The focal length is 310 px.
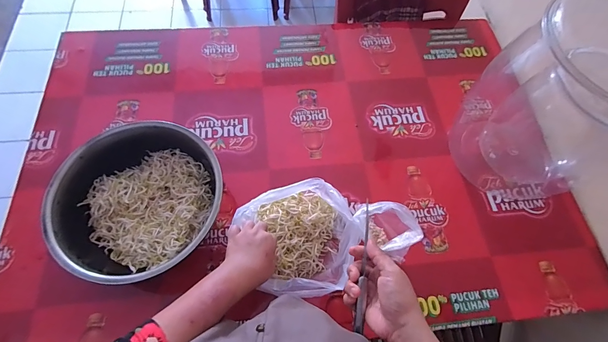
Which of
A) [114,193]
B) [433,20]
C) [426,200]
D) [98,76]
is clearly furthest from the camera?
[433,20]

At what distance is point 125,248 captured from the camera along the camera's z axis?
0.58 meters

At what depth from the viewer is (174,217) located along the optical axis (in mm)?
605

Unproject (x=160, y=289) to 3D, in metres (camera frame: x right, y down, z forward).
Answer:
(-0.269, 0.222, 0.580)

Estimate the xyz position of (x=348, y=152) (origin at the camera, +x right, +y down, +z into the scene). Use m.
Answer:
(0.103, -0.044, 0.725)

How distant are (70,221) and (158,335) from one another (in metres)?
0.36

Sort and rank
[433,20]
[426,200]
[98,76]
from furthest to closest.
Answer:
[433,20], [98,76], [426,200]

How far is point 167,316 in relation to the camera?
1.255ft

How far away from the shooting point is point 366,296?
42.4cm

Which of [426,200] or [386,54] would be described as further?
[386,54]

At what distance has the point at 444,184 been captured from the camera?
0.70 m

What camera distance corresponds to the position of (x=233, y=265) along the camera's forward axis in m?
0.45

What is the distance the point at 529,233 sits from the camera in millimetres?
666

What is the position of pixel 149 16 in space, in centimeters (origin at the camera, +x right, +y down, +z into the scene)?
(-93.2, -93.2, 187.5)

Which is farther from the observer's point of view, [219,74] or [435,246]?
[219,74]

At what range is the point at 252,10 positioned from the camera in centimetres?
186.8

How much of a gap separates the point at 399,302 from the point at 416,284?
0.27m

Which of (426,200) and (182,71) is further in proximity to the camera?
(182,71)

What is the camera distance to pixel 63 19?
5.866ft

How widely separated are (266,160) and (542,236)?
24.39 inches

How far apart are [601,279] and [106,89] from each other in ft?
3.89

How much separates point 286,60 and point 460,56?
0.49 metres

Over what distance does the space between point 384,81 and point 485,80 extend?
0.25 m
